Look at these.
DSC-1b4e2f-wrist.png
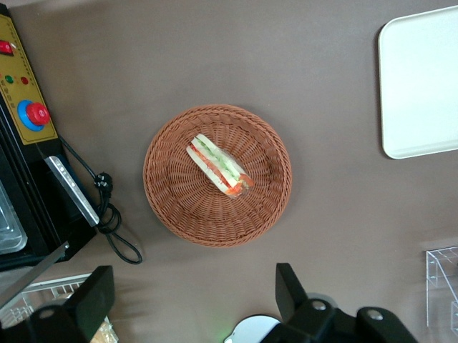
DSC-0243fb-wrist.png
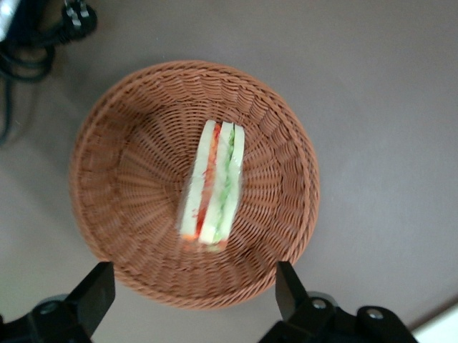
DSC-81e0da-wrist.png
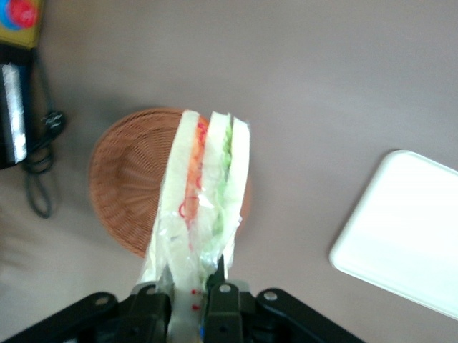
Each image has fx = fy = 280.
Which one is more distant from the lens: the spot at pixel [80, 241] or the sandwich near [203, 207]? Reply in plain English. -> Farther: the spot at pixel [80, 241]
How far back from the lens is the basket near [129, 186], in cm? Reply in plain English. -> About 55.0cm.
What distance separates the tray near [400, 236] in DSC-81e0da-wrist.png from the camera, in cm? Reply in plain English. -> 54.5cm from the camera.
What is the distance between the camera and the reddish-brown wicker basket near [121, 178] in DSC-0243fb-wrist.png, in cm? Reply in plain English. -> Depth: 36.6cm.
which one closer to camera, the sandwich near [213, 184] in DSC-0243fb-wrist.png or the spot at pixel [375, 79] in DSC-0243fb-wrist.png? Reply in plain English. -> The sandwich near [213, 184] in DSC-0243fb-wrist.png is nearer the lens.
